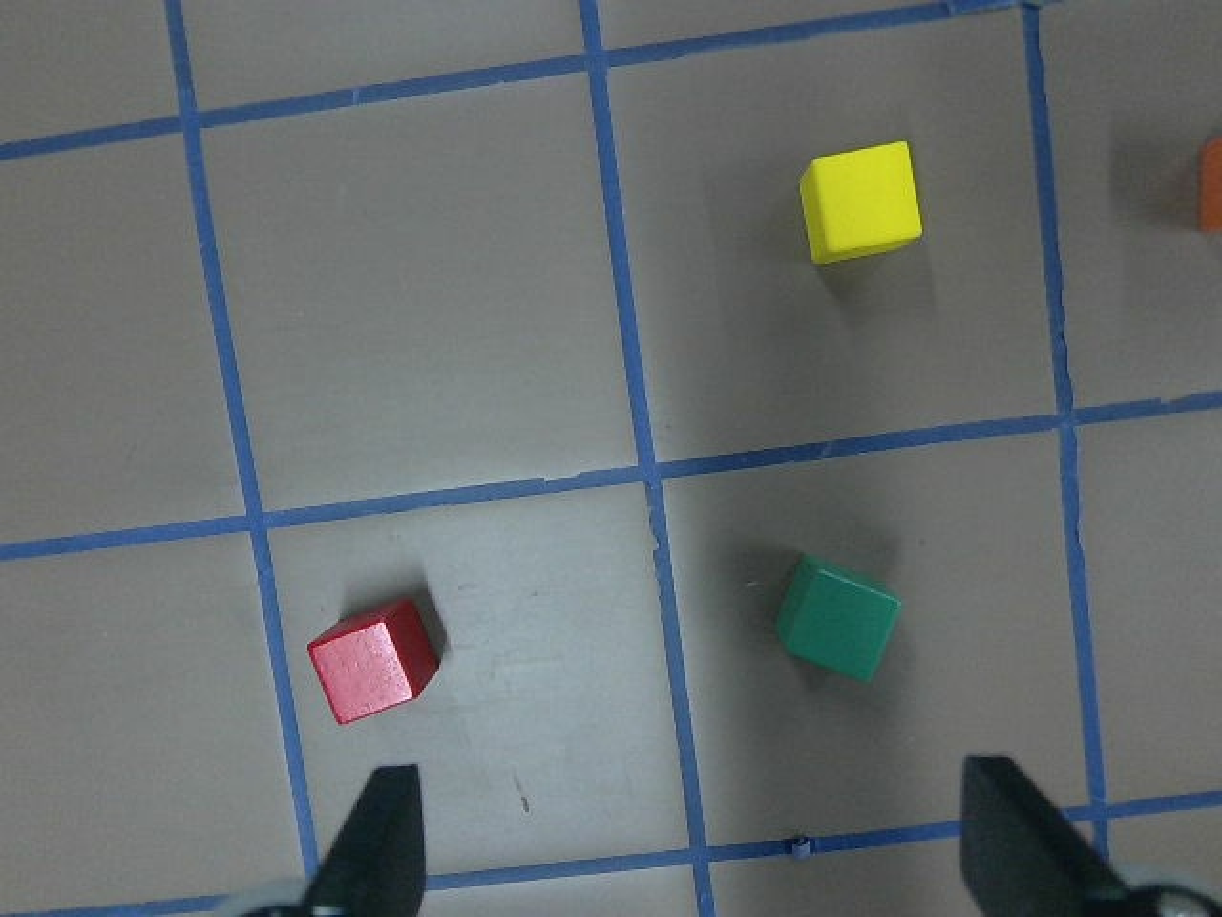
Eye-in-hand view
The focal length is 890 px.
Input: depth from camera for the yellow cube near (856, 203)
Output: 45.3 cm
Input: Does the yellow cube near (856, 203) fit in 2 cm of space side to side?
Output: no
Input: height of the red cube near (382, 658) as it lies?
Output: 4.9 cm
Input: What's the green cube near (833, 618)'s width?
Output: 5.7 cm
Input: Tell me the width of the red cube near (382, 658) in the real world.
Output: 6.4 cm
